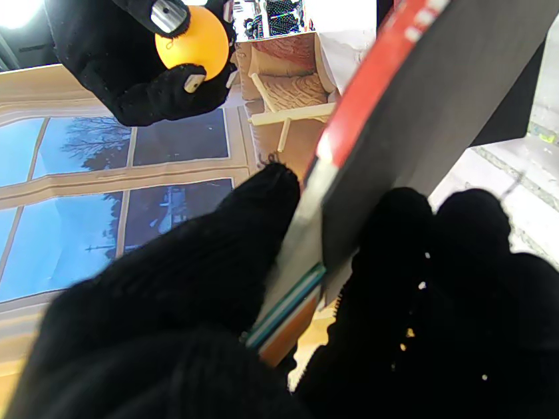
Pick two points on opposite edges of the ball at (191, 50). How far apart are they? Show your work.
True span ≈ 3.6 cm
Edge pixels: (172, 67), (221, 25)
Apparent span = √((221 - 172)² + (67 - 25)²) = 65 px
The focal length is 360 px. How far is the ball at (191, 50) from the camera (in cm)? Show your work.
Depth = focal length · true span / apparent span = 360 · 3.6 / 65 = 19.9 cm
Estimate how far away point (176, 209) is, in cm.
74.2
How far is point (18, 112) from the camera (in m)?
0.931
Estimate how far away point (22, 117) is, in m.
0.920
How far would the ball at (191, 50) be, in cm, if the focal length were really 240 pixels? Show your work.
Depth = focal length · true span / apparent span = 240 · 3.6 / 65 = 13.3 cm
